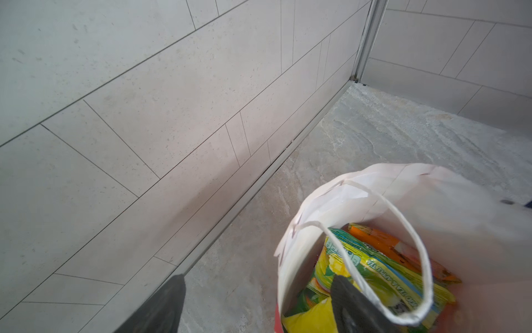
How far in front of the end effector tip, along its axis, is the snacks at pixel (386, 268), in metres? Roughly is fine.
Roughly 0.09 metres ahead of the tips.
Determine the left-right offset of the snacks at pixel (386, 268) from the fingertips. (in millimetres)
Probably 158 millimetres right.
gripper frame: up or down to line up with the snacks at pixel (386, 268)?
You'd move down.
